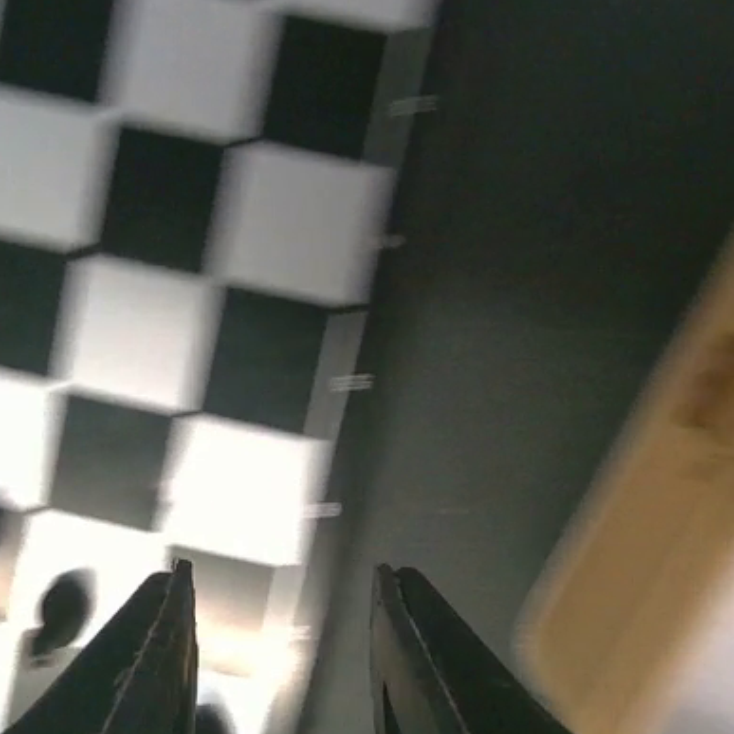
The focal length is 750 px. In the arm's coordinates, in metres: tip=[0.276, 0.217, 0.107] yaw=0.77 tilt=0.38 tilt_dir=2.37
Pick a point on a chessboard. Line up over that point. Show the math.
Chessboard: at (29, 167)
Spot straight below the gripper: (287, 466)
Offset right in the image ≈ -0.059 m
Offset up in the image ≈ 0.071 m
Image right, in the arm's axes = (cos(yaw), sin(yaw)) = (cos(0.77), sin(0.77)) = (0.718, 0.696)
Image up, in the arm's axes = (-sin(yaw), cos(yaw)) = (-0.696, 0.718)
Move = offset right × image right + offset up × image up = -0.059 × (0.718, 0.696) + 0.071 × (-0.696, 0.718) = (-0.092, 0.010) m
Target = tip + move = (0.276, 0.217) + (-0.092, 0.010) = (0.184, 0.227) m
Length of the move = √((-0.092)² + 0.010²) = 0.093 m
Lined up before moving (within 0.02 m)? 0.093 ≥ 0.02, so no
